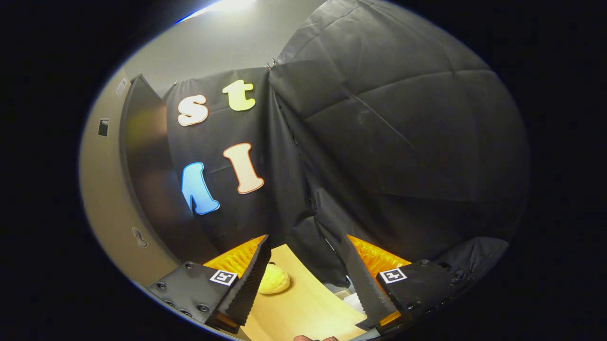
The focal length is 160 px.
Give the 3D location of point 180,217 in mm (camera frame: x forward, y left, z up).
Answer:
(358, 407, -161)

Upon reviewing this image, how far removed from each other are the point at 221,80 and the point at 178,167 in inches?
28.58

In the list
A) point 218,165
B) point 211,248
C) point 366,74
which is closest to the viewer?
point 366,74

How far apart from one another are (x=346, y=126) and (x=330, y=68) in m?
0.27

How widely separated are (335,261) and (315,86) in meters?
1.15

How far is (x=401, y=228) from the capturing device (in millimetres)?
444

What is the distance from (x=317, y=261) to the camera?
0.91 m

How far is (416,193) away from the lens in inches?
14.02

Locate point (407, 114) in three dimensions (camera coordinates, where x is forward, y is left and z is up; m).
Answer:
(0.291, -0.262, 0.171)

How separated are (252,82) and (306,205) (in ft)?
3.56

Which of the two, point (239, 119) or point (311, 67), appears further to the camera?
point (239, 119)

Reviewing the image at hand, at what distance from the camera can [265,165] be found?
3.047ft

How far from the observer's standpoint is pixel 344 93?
43.5 centimetres

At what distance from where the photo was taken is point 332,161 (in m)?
0.67

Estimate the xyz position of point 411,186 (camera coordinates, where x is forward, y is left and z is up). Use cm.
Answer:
(36.4, -31.4, -4.2)

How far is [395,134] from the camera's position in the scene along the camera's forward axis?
348 millimetres

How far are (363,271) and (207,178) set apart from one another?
84.7 centimetres

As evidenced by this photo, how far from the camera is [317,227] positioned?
930 mm

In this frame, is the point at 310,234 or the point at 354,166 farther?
the point at 310,234

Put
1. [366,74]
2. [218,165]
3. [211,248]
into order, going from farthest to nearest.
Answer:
[218,165] → [211,248] → [366,74]

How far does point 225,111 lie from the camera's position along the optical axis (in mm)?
781

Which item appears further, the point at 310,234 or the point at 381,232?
the point at 310,234

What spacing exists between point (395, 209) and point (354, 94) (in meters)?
0.46
